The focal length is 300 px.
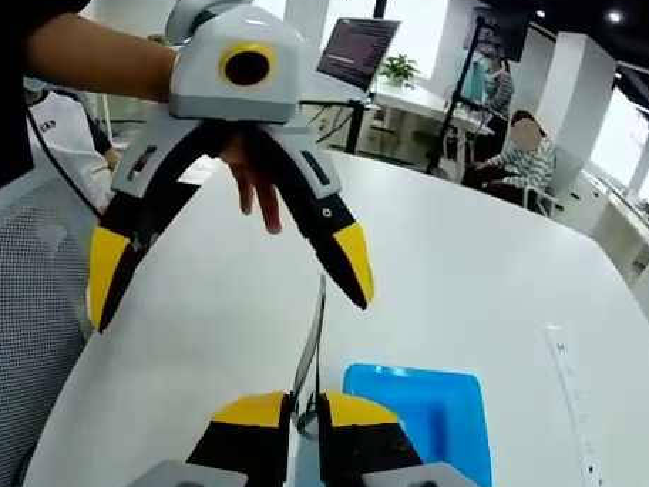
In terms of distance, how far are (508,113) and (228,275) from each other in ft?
6.86

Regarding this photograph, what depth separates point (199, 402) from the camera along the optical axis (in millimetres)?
209

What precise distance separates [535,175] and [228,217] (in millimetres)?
2035

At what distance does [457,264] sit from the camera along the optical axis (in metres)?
0.44

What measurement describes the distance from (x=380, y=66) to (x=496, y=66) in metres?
1.29

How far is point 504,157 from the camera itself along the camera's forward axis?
182.6 centimetres

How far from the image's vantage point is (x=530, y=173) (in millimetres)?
1661

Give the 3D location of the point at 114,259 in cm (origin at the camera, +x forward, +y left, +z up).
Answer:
(12.0, 10.1, -0.7)

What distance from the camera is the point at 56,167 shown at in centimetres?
19.5

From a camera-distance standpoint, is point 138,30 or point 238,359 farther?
point 138,30

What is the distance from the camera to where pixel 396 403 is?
23.8cm

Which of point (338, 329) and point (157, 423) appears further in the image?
point (338, 329)

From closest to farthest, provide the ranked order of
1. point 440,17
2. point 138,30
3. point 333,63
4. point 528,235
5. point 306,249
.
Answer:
point 306,249, point 528,235, point 333,63, point 138,30, point 440,17

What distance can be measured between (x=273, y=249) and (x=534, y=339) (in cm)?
39.0

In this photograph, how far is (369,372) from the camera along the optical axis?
0.21m

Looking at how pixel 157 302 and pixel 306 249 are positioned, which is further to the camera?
pixel 306 249

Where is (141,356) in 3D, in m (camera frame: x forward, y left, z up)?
(0.225, 0.167, -0.103)

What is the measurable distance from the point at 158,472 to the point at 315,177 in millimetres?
165

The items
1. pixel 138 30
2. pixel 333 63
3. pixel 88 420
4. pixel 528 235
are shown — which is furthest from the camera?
pixel 138 30

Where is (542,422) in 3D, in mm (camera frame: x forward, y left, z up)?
(235, -261, -202)

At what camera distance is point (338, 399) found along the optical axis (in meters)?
0.10

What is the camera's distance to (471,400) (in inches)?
8.24

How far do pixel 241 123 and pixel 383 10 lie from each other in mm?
841
